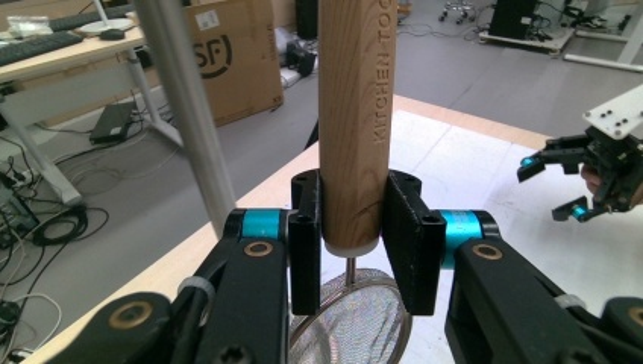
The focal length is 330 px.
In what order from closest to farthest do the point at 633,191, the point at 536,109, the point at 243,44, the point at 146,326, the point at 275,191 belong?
the point at 146,326 → the point at 633,191 → the point at 275,191 → the point at 243,44 → the point at 536,109

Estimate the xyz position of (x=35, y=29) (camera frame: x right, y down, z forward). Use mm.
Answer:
(-1104, -589, 1263)

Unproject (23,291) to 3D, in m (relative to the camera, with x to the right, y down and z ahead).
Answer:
(-1.020, 0.376, 1.119)

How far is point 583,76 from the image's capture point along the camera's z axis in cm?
248.1

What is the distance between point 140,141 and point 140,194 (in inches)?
18.87

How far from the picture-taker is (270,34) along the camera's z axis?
1.864 meters

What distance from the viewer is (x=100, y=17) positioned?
1.479 meters

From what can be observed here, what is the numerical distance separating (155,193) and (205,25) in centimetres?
85.5

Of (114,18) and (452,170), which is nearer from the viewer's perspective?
(452,170)

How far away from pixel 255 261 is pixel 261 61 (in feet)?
6.599

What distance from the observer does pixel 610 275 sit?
427 millimetres

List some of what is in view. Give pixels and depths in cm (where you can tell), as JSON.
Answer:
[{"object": "mesh", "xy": [357, 326]}, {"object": "pole", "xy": [188, 112]}, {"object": "handle", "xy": [355, 112], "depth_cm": 8.7}]

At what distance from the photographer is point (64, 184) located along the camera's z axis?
1440 mm

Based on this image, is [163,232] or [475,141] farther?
[163,232]

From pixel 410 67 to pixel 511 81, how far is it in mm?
755

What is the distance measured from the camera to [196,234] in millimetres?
511

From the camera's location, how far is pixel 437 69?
2629 mm

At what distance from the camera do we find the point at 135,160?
5.539ft
